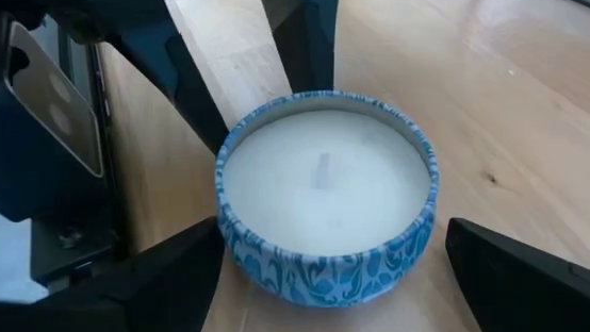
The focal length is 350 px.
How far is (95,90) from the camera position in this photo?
7.00 inches

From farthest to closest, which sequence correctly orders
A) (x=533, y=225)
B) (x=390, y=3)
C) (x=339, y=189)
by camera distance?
(x=390, y=3)
(x=533, y=225)
(x=339, y=189)

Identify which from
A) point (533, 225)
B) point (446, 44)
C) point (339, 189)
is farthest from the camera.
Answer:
point (446, 44)

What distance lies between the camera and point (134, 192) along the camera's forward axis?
0.137 m

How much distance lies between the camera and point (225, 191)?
0.093 meters

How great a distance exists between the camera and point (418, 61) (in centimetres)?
17.9

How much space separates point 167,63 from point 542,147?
145mm

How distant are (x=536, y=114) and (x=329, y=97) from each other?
0.104 metres

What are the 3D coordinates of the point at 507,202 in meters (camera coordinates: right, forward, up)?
(0.077, 0.122, -0.013)

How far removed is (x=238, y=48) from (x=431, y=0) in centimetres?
12.8

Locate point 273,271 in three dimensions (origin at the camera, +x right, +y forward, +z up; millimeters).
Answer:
(-5, 80, -25)

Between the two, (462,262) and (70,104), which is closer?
(462,262)

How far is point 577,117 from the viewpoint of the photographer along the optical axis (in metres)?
0.146

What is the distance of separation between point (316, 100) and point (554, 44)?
15.9cm

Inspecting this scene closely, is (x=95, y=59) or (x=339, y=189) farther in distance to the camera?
(x=95, y=59)

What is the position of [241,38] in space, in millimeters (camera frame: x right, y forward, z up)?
(-31, 201, 73)

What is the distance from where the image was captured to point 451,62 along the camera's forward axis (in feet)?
0.579

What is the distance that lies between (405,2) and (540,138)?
0.414 feet

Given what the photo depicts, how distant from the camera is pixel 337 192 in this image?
0.092m

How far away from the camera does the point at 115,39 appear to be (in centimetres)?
10.5

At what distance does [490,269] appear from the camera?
8.3cm

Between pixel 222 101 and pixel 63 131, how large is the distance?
0.238 feet

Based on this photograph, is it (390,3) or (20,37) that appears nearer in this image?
(20,37)
